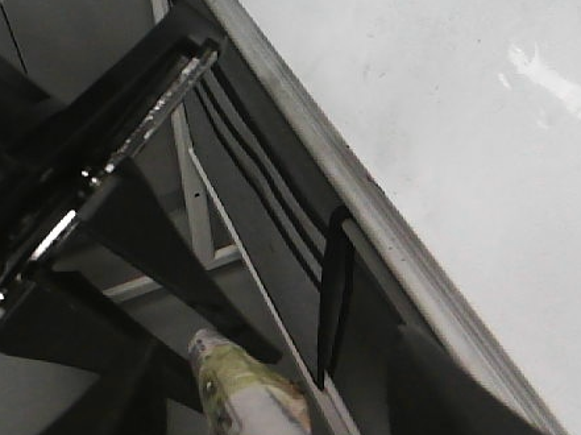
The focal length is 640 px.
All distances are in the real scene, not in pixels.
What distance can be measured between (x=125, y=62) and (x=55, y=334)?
0.076 metres

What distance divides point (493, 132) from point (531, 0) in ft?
0.187

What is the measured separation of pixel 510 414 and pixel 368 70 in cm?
27.2

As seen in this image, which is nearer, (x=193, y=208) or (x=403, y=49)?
(x=403, y=49)

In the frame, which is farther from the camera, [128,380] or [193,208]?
[193,208]

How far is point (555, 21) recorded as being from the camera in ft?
0.873

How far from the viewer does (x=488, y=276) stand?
273 millimetres

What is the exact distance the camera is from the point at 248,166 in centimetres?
63.4

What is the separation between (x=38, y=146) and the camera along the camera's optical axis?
0.532 feet

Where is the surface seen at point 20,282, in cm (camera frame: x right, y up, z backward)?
(-6.8, -1.6, -16.2)

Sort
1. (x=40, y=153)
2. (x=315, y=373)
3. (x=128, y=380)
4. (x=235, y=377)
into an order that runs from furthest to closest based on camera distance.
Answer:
(x=315, y=373)
(x=40, y=153)
(x=235, y=377)
(x=128, y=380)

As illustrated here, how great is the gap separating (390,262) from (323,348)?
34.6 centimetres

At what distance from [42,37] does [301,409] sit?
925mm

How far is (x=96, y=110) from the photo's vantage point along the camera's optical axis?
0.564ft

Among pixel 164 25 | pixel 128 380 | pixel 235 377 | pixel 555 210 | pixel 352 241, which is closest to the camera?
pixel 128 380

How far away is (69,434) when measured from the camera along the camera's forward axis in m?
0.080

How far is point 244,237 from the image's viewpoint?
0.792m

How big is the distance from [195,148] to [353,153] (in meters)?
0.582

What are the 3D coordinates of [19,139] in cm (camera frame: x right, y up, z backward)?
(-6.8, 2.0, -16.0)

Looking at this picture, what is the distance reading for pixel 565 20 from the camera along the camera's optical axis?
0.263 metres

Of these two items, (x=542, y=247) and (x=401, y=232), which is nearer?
(x=542, y=247)

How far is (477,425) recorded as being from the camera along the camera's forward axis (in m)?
0.081

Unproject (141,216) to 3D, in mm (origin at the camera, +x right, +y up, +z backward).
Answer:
(-39, 0, -170)
